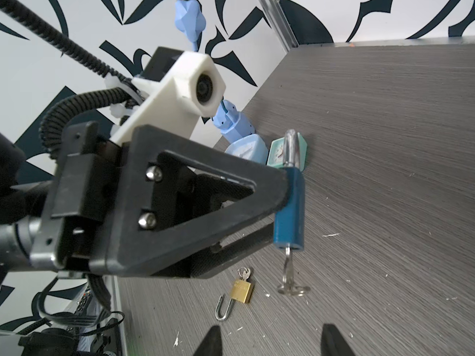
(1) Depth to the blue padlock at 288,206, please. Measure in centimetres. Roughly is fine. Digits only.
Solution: 11
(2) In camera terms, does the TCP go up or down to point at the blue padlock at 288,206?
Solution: up
